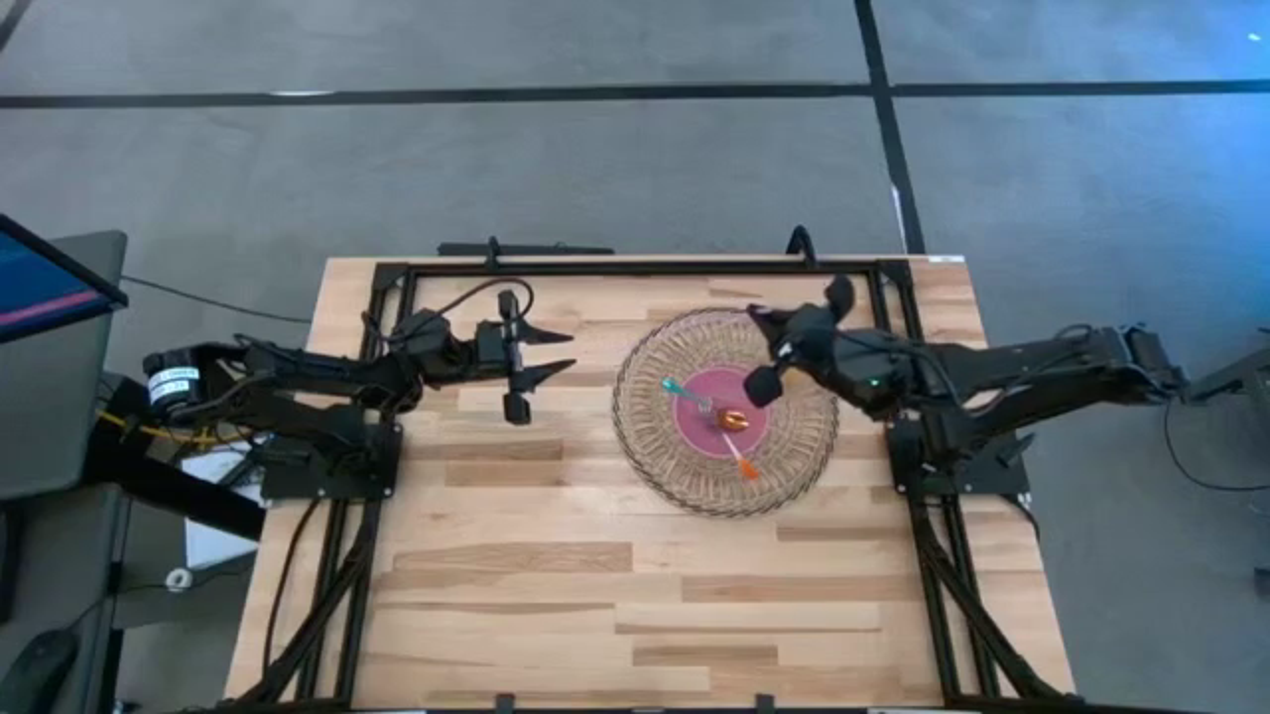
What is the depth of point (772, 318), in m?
0.822
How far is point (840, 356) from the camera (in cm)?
75.0
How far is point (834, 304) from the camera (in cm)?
78.2
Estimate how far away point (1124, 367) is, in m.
0.677
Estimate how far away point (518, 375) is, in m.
0.835
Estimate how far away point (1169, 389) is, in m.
0.725
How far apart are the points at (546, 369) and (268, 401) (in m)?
0.351
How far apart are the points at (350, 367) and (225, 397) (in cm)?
14.4
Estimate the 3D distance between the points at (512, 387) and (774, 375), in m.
0.337
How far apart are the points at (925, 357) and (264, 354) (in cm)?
75.5
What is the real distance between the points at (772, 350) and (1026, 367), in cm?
27.8
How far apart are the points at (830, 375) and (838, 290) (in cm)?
11.1
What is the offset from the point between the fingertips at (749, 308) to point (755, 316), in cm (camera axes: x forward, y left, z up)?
-1.7, -0.5, -1.2
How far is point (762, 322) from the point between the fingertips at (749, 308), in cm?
3.6
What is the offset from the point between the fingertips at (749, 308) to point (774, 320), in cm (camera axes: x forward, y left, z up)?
-2.0, -3.0, -1.7
